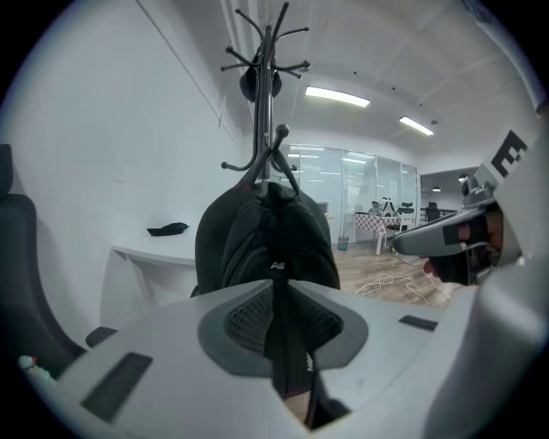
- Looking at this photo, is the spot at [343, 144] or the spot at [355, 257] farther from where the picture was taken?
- The spot at [343, 144].
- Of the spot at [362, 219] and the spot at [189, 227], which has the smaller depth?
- The spot at [189, 227].
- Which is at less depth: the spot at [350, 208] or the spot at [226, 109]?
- The spot at [226, 109].
